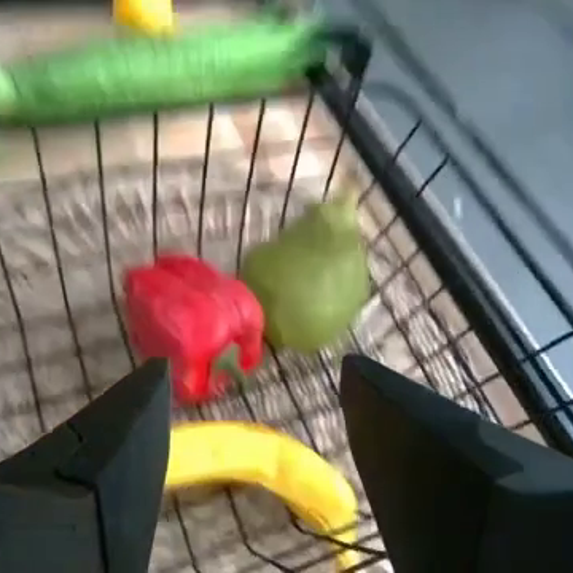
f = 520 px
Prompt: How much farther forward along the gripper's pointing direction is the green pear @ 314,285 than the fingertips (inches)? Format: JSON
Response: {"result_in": 6.6}

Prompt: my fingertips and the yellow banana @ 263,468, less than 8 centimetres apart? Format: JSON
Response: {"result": false}

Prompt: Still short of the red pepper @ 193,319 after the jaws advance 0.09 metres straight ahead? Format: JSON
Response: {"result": true}

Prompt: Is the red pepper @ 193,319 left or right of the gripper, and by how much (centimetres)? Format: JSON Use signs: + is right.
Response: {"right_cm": -2.2}

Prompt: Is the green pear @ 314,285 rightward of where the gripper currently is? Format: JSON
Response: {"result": true}

